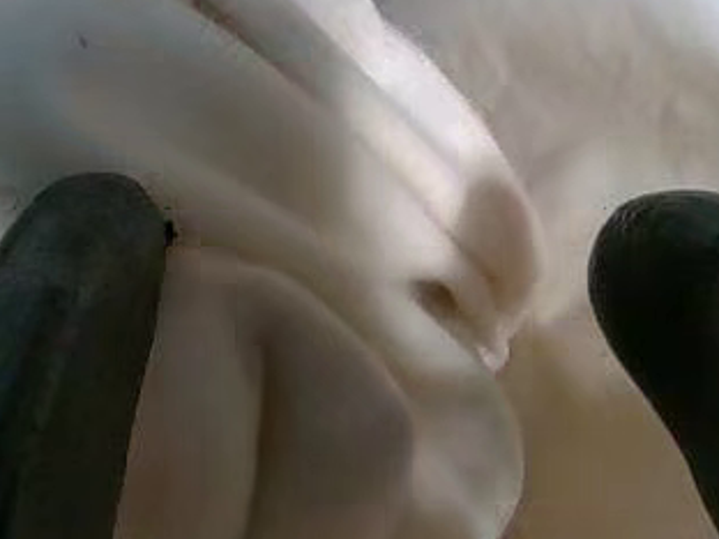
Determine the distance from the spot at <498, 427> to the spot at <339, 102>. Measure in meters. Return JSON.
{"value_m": 0.050}
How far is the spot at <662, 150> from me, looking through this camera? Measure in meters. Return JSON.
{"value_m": 0.136}
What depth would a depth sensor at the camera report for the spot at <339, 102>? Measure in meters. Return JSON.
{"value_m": 0.132}
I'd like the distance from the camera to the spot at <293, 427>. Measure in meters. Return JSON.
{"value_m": 0.105}
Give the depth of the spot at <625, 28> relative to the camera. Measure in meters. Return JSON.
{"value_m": 0.131}
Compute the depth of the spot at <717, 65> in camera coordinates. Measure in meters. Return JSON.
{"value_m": 0.124}
